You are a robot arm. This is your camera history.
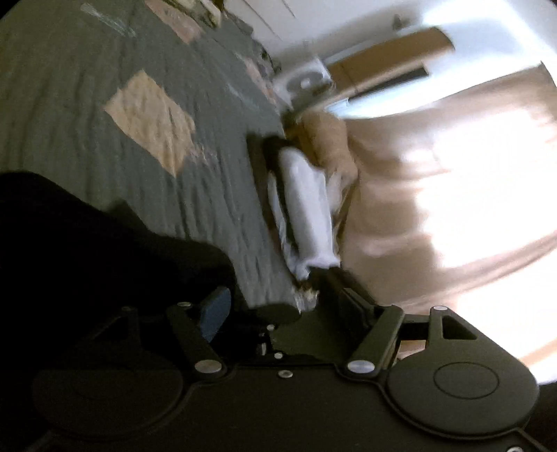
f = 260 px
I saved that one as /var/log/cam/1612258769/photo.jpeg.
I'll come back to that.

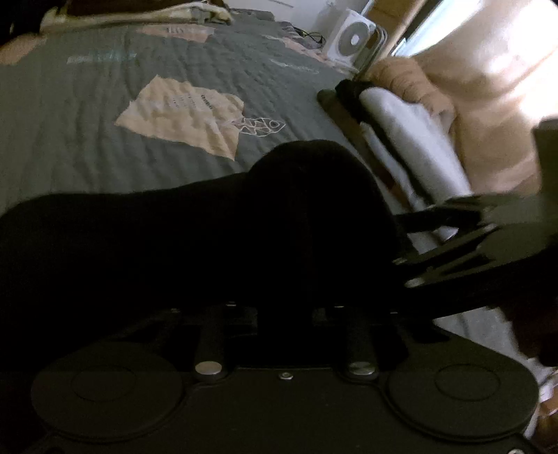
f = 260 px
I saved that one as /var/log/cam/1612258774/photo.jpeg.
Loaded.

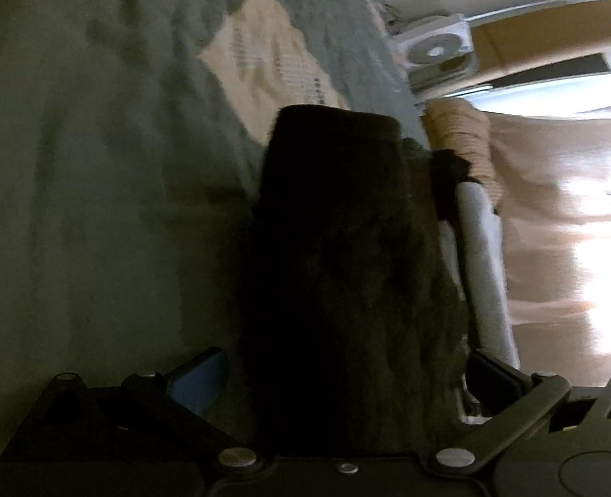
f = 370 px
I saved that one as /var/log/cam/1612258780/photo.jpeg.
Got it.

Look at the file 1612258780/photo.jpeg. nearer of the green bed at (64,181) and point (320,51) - The green bed at (64,181)
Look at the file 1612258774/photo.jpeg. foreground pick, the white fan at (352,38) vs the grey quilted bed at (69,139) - The grey quilted bed
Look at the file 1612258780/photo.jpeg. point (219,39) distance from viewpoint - 17cm
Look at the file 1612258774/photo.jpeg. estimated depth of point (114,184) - 24cm
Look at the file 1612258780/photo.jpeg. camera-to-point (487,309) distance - 48cm
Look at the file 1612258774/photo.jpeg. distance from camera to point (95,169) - 23cm
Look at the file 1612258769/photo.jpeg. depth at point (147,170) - 37cm
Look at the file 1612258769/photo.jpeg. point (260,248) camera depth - 57cm
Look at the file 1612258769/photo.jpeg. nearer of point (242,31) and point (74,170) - Point (74,170)
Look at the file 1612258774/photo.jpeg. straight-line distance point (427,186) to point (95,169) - 49cm
